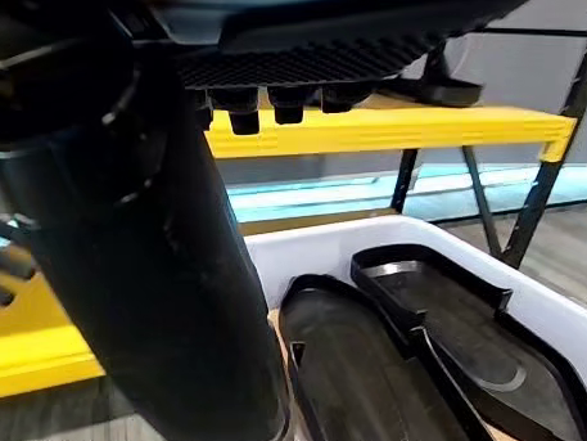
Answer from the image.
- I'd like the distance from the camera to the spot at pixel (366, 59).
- 6.3 cm.
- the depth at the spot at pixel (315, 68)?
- 6.6 cm.
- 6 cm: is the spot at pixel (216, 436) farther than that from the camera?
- Yes.
